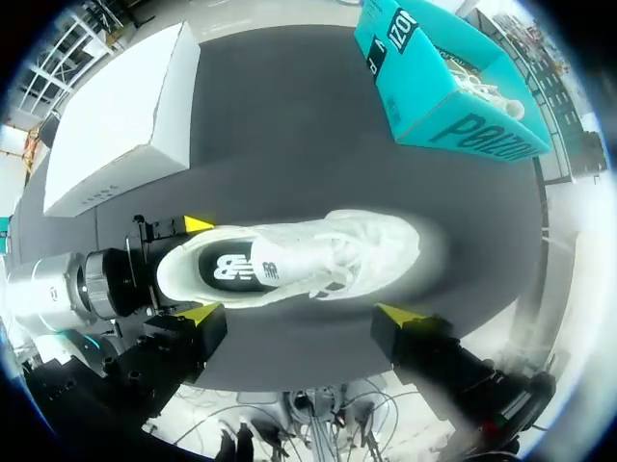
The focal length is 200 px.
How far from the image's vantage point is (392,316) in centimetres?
8.6

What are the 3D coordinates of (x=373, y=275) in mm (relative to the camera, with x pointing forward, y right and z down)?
(204, 76, 45)

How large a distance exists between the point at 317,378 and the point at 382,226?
264 mm

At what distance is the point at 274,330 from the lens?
10.52 inches

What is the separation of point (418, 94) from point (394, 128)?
8.3 cm

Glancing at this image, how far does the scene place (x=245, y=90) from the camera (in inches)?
10.17

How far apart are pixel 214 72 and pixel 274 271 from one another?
35.7 cm

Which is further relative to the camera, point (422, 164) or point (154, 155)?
point (422, 164)

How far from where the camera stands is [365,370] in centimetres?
27.6

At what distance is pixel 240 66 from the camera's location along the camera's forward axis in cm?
25.7

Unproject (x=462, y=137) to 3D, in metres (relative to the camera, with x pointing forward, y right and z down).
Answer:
(0.211, 0.244, -0.147)

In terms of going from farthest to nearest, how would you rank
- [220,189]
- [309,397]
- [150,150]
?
[309,397] > [220,189] > [150,150]

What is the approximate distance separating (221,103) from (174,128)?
0.092 meters

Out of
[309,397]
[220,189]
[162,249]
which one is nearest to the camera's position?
[162,249]

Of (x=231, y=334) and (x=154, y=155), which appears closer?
(x=154, y=155)

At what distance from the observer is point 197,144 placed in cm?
25.7

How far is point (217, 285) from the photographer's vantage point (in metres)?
0.219

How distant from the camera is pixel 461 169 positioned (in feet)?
0.897

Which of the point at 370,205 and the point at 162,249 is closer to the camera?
the point at 162,249

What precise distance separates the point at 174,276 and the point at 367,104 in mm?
349

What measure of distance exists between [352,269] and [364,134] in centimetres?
20.3

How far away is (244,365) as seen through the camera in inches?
10.52

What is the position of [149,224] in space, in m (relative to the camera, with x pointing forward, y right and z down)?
(0.194, -0.181, -0.010)
